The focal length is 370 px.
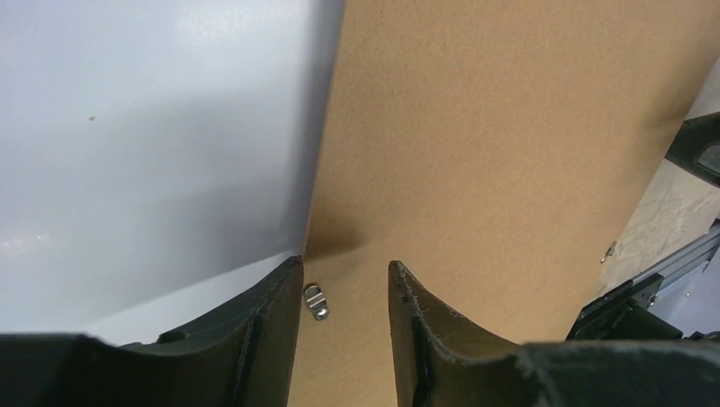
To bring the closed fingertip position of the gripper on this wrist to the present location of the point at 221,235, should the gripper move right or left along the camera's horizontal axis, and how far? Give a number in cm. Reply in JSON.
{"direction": "left", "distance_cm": 5.0}

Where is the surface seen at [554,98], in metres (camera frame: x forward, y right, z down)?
(0.193, 0.101, -0.058)

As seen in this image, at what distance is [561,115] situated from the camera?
0.20 meters

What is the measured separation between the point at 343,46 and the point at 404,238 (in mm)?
96

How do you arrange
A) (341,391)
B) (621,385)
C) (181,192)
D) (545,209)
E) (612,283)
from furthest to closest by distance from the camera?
1. (612,283)
2. (545,209)
3. (341,391)
4. (181,192)
5. (621,385)

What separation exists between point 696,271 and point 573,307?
0.42 m

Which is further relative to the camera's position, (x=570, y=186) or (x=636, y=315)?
(x=636, y=315)

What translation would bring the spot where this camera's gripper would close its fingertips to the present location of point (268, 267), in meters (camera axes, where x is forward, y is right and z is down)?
(0.017, -0.036, 0.003)

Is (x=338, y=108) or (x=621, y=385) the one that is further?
(x=338, y=108)

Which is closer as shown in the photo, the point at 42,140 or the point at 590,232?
the point at 42,140

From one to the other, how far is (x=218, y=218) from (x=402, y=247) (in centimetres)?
8.8

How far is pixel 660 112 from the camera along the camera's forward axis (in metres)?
0.27

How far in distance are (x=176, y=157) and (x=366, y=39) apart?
7.7 cm

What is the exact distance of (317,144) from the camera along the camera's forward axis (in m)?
0.15

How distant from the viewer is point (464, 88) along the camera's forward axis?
0.515ft

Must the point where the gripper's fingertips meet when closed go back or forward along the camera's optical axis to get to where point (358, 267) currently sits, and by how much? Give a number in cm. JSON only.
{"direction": "forward", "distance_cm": 2.5}

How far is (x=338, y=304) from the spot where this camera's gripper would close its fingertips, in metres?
0.04

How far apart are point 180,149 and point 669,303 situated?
76.7 centimetres

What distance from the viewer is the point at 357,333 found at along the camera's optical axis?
19.5 centimetres

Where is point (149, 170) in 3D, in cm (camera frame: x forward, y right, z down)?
(12.3, -7.4, -1.2)

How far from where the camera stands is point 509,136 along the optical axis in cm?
18.7

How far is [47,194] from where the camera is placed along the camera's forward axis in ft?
0.37

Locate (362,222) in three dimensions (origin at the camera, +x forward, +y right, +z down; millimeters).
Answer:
(161, -2, 7)

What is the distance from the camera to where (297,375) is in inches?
7.31

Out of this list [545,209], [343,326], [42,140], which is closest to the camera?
[42,140]

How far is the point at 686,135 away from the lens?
11.11 inches

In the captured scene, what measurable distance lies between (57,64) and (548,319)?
14.75 inches
